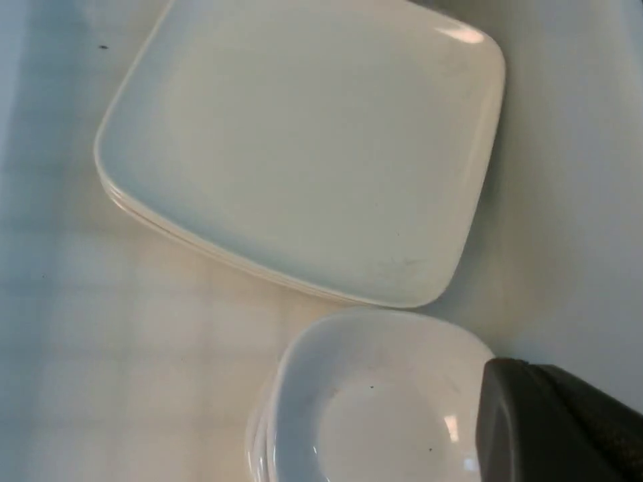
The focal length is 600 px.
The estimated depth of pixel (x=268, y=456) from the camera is 28.6 cm.
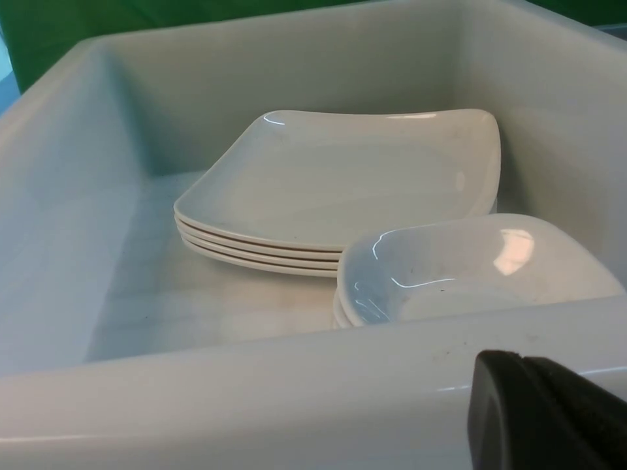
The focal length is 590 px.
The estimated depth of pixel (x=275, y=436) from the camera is 14.2 cm.
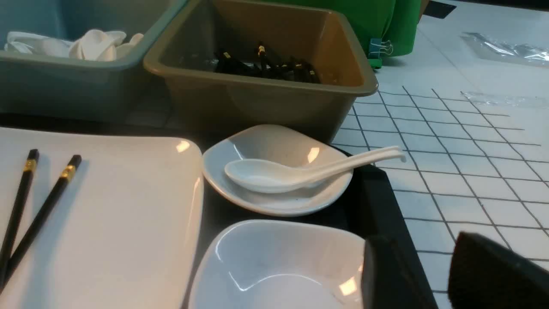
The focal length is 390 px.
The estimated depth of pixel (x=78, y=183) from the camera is 33.4 cm.
